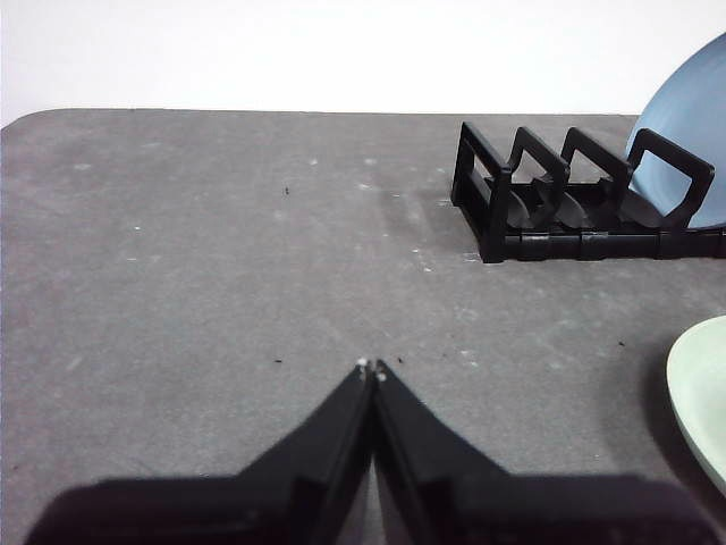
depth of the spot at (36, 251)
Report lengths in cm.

Somewhere near 39.3 cm.

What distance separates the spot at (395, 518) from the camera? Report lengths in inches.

About 3.7 in.

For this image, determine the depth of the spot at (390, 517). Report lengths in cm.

That's 9.9 cm.

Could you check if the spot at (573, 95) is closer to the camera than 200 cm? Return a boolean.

True

